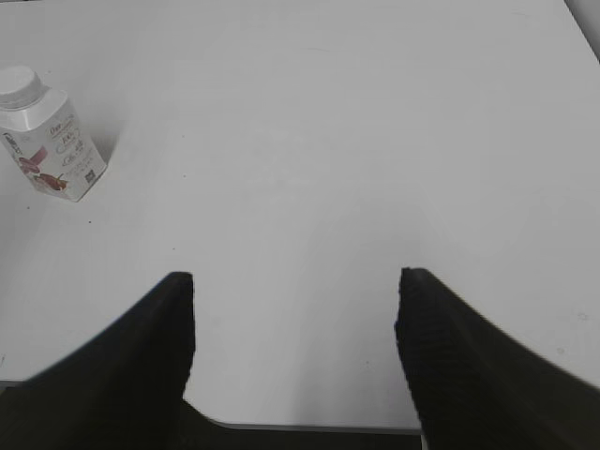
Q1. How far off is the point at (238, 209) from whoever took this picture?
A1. ~42.0 centimeters

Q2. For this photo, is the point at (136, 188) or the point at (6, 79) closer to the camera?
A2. the point at (6, 79)

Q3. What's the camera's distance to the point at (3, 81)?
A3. ~36.5 centimeters

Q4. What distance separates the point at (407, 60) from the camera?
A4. ~53.4 centimeters

